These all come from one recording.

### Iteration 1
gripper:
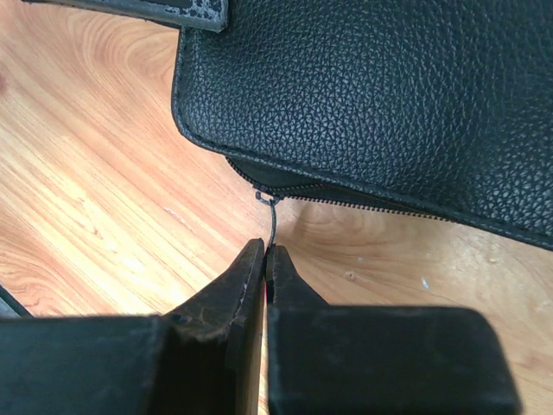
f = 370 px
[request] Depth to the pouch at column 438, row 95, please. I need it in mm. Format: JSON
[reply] {"result_mm": 106}
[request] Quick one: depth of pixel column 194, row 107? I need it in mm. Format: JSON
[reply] {"result_mm": 135}
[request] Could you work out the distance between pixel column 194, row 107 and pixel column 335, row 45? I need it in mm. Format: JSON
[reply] {"result_mm": 54}
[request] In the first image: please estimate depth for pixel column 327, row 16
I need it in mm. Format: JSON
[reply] {"result_mm": 114}
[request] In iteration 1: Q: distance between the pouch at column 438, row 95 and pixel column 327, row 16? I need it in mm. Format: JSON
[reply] {"result_mm": 42}

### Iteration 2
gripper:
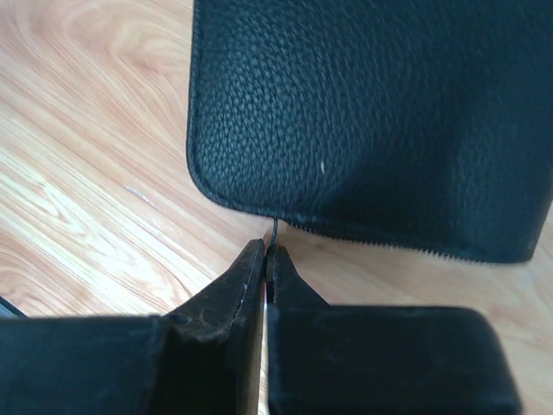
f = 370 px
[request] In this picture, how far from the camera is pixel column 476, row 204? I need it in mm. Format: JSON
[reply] {"result_mm": 110}
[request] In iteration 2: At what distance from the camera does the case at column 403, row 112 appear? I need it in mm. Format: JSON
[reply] {"result_mm": 110}
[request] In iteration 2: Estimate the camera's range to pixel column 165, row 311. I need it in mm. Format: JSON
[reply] {"result_mm": 183}
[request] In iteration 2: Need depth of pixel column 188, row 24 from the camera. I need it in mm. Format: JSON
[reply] {"result_mm": 137}
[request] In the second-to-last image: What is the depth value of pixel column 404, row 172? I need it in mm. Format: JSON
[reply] {"result_mm": 111}
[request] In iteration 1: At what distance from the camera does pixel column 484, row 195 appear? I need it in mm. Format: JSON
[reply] {"result_mm": 104}
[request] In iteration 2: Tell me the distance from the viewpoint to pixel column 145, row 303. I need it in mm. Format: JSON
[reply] {"result_mm": 186}
